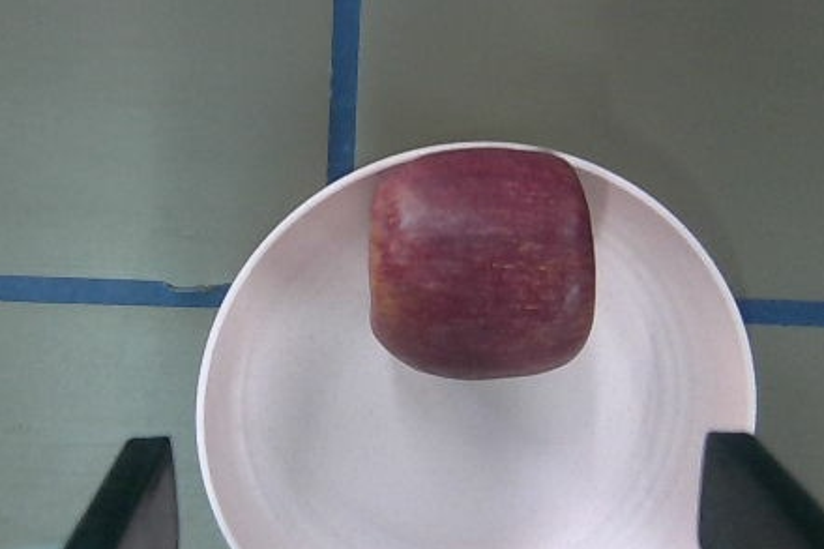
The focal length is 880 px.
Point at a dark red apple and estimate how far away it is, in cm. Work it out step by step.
Location: (484, 259)
Endpoints: (483, 147), (483, 379)
Size in the image = 379 - 147 = 232 px
Physical size ≈ 7.0 cm
Distance from the camera = focal length × physical size / size in the image = 880 × 7.0 / 232 = 26.6 cm
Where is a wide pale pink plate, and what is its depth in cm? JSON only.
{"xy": [472, 516], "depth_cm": 33.5}
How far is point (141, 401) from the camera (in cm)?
33.4
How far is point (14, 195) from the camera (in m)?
0.321
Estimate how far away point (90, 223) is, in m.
0.323
